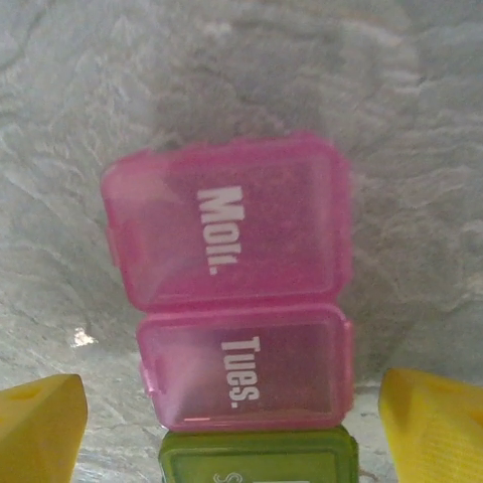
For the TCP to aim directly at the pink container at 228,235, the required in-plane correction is 0.001 m left and 0.043 m up.
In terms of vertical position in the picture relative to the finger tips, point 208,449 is further down.
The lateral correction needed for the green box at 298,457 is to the right.
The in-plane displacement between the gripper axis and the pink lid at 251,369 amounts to 0.003 m right and 0.015 m up.
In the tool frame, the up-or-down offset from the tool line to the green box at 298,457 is 0.005 m down.
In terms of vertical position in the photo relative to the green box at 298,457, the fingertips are further up.
